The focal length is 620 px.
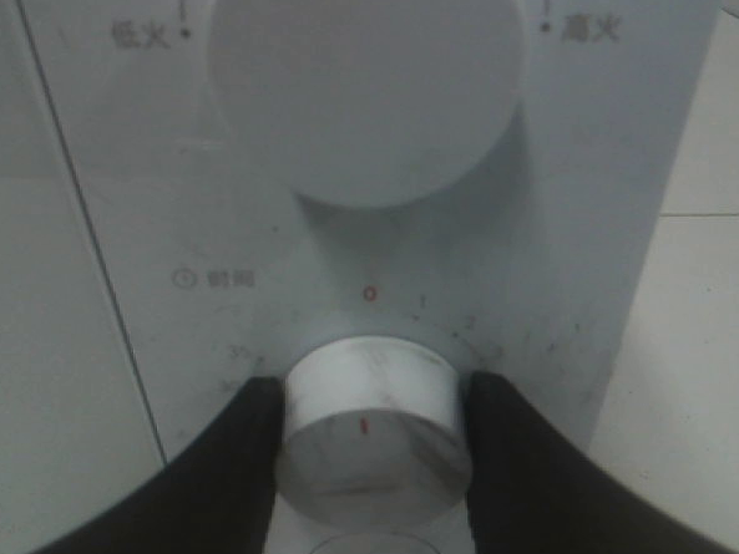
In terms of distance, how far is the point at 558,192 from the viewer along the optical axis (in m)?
0.098

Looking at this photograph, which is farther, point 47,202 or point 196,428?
point 196,428

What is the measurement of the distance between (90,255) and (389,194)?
0.057m

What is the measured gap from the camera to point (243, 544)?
0.090 meters

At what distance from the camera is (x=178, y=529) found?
0.230 feet

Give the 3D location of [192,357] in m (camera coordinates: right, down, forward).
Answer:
(-0.034, 0.016, 0.121)

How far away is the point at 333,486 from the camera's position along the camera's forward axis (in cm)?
11.4

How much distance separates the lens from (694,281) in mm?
342

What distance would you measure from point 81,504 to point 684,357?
0.852ft

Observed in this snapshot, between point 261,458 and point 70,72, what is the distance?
2.49 inches

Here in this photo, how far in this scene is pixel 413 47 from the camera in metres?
0.068

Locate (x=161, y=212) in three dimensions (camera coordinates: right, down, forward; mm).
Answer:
(-34, -11, 101)

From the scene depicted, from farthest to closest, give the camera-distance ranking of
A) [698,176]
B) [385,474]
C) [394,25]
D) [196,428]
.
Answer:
[698,176] > [196,428] > [385,474] > [394,25]

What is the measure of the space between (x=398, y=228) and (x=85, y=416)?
8.0cm

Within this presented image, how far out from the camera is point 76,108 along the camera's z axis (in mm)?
91

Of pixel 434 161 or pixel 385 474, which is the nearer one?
pixel 434 161

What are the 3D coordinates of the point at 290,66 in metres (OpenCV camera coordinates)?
(-0.009, -0.024, 0.070)

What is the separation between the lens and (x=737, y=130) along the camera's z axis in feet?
1.636

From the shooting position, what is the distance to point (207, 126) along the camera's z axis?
9.1cm

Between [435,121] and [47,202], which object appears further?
[47,202]

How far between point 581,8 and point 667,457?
21.9cm

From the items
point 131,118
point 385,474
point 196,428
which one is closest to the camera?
point 131,118
